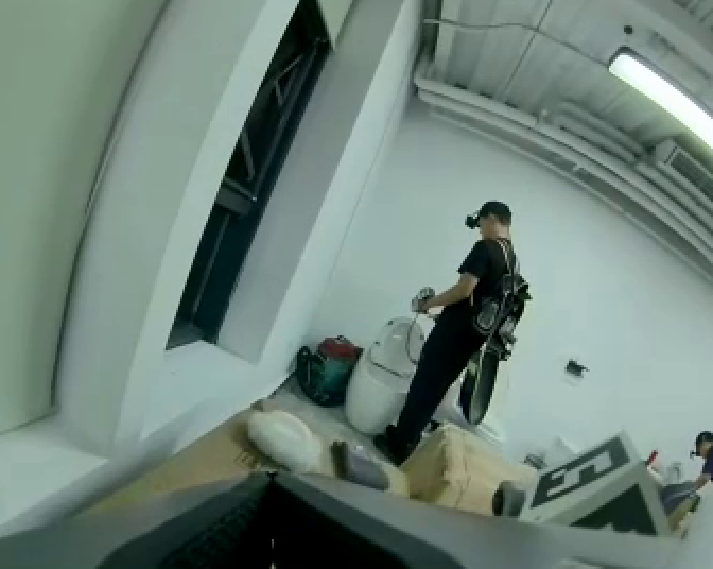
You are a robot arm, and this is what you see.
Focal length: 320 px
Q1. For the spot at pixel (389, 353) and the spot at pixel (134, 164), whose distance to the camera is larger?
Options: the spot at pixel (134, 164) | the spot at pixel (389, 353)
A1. the spot at pixel (389, 353)

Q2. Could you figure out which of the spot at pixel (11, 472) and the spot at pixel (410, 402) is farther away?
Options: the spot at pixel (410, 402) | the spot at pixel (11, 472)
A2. the spot at pixel (410, 402)

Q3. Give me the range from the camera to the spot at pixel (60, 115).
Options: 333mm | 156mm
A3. 333mm

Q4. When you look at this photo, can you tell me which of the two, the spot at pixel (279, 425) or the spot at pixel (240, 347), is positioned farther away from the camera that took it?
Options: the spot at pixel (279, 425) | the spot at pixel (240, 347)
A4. the spot at pixel (240, 347)

